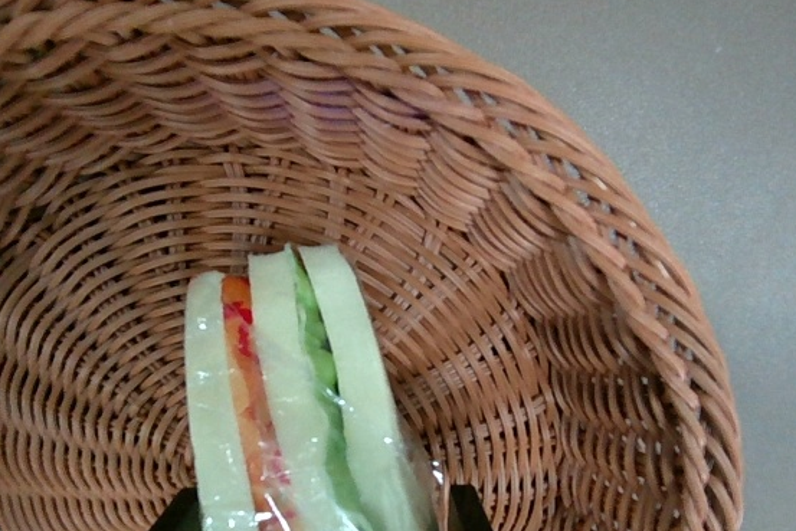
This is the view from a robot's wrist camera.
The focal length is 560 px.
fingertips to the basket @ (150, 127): 2 inches to the left, 4 inches up, 1 inch forward
